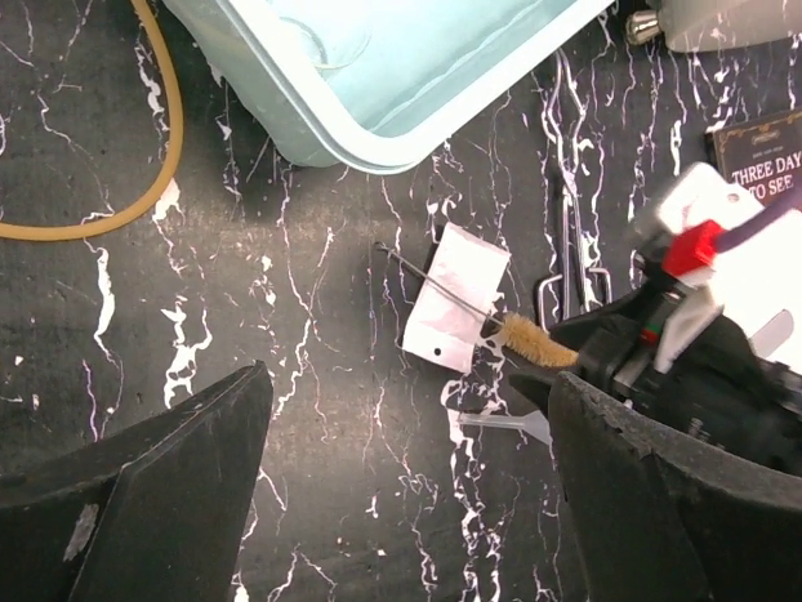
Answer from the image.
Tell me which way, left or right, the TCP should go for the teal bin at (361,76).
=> left
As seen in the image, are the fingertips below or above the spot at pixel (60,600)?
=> above
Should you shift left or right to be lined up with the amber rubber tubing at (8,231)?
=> left
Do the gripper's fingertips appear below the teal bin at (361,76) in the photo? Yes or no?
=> yes
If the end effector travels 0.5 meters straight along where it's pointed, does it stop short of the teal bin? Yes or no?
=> no
